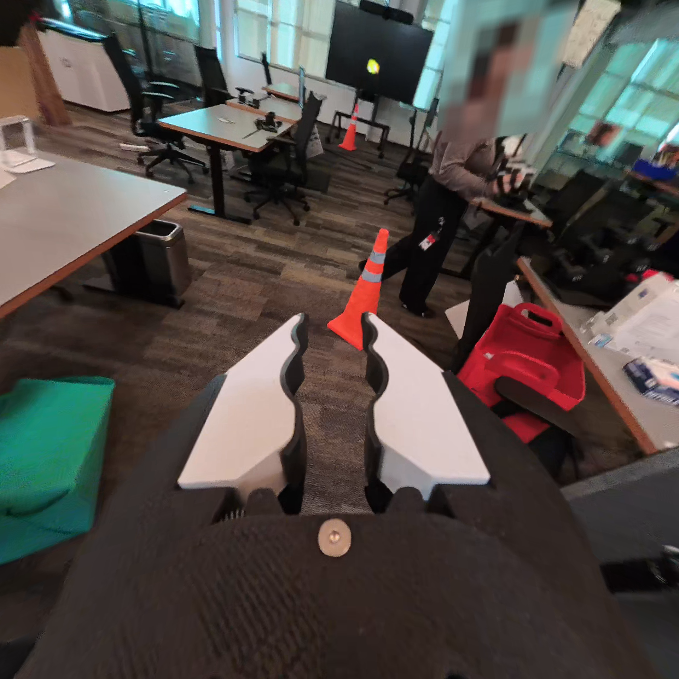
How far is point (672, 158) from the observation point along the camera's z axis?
281.5 cm

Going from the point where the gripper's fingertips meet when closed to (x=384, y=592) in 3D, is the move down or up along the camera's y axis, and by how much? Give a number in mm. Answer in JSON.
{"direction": "down", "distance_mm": 52}

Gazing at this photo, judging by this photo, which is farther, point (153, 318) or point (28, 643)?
point (153, 318)

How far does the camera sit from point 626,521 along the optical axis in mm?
341

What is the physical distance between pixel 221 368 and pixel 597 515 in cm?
149.4

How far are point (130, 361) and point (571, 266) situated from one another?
2.070 m

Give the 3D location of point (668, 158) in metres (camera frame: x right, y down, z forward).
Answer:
(3.274, -1.803, 2.835)

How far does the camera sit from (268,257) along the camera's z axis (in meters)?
2.350

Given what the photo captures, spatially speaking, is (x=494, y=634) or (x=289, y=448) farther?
(x=289, y=448)

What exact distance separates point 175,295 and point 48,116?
349.5cm

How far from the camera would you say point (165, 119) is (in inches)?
85.41

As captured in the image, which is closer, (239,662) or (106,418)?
(239,662)

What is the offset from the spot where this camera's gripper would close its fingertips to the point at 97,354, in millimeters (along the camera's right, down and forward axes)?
(-1207, 90, 1267)

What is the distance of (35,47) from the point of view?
288.7 centimetres

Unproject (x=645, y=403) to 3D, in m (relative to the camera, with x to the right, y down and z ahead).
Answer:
(0.883, 0.185, 0.821)

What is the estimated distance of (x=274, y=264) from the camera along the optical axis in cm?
229.5

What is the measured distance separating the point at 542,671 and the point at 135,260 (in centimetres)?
206.0

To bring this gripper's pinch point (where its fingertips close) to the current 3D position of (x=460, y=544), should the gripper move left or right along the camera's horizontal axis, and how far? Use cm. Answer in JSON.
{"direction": "right", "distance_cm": 2.2}

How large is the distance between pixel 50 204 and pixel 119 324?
27.23 inches

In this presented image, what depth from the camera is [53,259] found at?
850 mm

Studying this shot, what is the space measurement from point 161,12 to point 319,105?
5.030m

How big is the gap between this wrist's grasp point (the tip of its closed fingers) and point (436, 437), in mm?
93

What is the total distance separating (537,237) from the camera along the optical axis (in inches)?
104.98

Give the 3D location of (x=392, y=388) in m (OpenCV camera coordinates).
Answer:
(0.016, 0.015, 0.088)

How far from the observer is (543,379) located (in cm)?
84.5

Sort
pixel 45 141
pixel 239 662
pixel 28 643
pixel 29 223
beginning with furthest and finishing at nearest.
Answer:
1. pixel 45 141
2. pixel 29 223
3. pixel 28 643
4. pixel 239 662

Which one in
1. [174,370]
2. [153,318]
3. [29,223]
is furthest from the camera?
[153,318]
